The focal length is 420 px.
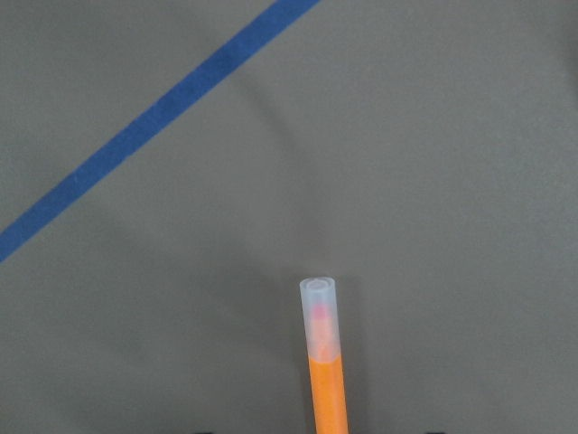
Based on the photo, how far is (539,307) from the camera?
0.192 meters

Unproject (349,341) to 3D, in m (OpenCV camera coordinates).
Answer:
(0.029, 0.059, 0.201)

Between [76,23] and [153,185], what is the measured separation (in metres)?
0.070

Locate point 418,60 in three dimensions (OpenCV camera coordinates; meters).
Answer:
(0.051, -0.062, 0.164)

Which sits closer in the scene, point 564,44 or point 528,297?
point 564,44

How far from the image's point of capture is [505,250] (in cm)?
18.5

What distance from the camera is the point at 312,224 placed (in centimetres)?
18.5

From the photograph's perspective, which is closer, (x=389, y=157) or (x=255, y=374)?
(x=389, y=157)

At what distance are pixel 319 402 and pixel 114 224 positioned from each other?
0.411 feet

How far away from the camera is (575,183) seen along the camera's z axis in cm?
17.5

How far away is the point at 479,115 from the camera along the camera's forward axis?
0.169 m

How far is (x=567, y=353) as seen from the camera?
0.198 metres

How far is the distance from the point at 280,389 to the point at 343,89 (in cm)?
14.6

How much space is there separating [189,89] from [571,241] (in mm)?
176

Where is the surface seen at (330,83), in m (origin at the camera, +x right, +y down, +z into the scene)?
(0.017, -0.054, 0.168)

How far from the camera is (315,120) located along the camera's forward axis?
0.564ft

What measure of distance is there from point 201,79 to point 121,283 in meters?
0.101

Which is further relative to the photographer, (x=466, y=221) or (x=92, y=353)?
(x=92, y=353)

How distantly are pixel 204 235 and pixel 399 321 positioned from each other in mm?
99

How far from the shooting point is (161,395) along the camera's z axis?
0.701 ft

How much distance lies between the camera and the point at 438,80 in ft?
0.544
